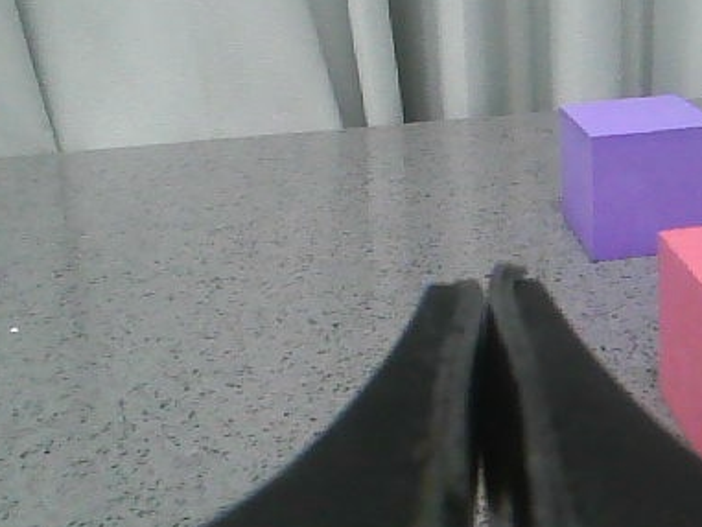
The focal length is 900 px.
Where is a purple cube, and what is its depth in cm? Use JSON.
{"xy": [640, 157], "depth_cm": 40.0}
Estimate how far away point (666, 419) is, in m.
0.291
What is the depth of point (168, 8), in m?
0.628
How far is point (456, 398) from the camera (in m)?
0.087
